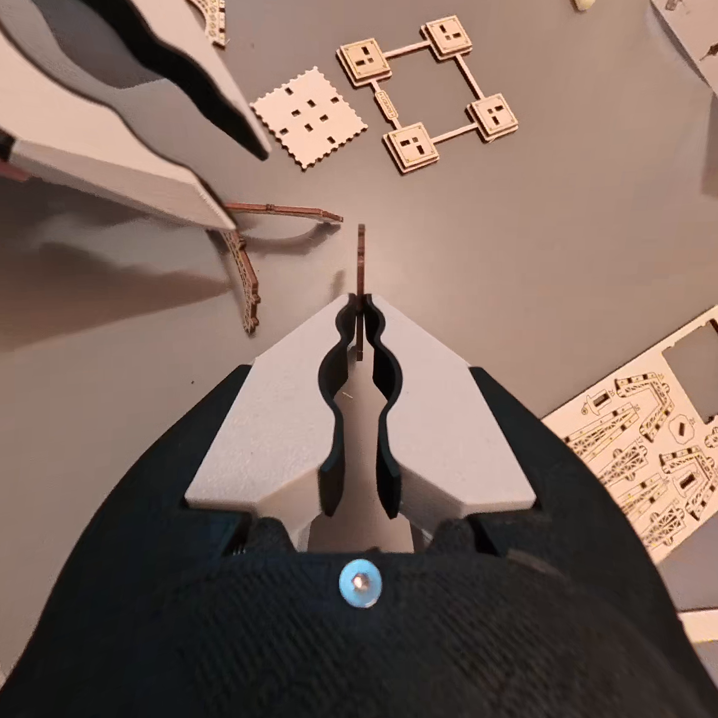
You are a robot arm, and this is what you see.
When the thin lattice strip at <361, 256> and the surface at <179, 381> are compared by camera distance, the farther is the surface at <179, 381>.
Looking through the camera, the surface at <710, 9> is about 22.7 centimetres away.
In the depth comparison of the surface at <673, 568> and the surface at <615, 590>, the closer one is the surface at <615, 590>.
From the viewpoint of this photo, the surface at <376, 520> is 17.9 centimetres away.
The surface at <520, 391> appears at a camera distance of 19.7 centimetres.
